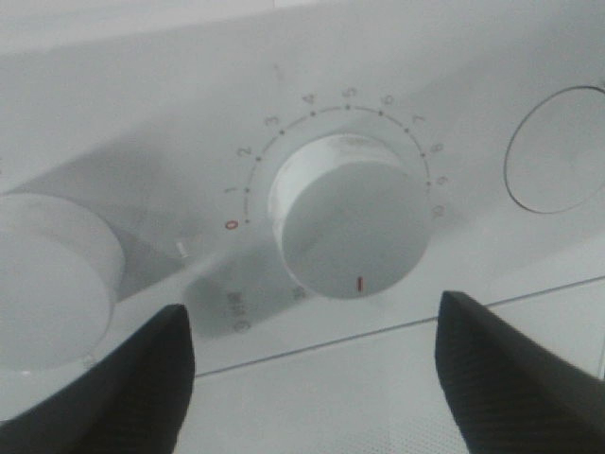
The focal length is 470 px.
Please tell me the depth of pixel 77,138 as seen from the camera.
around 10.3 cm
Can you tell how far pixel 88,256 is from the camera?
around 10.0 cm
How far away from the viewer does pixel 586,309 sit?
around 14.9 cm
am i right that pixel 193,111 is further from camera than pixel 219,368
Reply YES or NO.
NO
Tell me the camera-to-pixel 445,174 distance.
around 12.1 cm
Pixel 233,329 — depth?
around 13.2 cm
